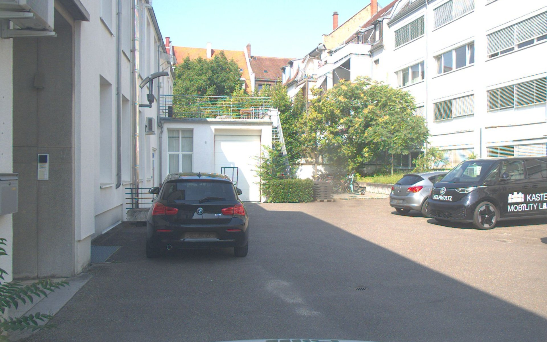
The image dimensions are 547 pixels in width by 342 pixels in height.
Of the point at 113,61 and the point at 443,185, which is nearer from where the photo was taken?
the point at 113,61

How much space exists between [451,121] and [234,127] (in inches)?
591

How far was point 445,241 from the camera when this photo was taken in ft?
33.4

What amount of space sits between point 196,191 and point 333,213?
9280 millimetres

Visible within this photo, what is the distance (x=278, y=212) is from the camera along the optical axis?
55.3ft

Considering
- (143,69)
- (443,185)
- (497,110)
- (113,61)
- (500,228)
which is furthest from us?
(497,110)

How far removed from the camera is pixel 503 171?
12671 mm

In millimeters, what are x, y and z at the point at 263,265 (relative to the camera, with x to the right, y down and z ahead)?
(-244, 1519, 7514)

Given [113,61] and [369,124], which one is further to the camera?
[369,124]

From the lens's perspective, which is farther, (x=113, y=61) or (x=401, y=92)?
(x=401, y=92)

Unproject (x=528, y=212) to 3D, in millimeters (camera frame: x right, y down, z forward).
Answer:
(6928, 1172, 12744)

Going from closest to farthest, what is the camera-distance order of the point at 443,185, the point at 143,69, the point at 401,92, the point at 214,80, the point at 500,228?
1. the point at 500,228
2. the point at 443,185
3. the point at 143,69
4. the point at 401,92
5. the point at 214,80

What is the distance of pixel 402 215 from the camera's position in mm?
15721

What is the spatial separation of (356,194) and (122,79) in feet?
53.2

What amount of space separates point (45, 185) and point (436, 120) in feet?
95.9

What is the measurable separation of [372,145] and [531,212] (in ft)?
60.5

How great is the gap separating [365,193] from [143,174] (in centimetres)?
1431

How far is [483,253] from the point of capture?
8.77 meters

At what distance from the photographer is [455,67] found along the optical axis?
29569 mm

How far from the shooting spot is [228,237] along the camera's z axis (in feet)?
24.8

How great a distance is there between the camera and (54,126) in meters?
6.25

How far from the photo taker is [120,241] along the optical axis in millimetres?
9714

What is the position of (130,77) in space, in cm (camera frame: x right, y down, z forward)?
(-461, -272, 1444)
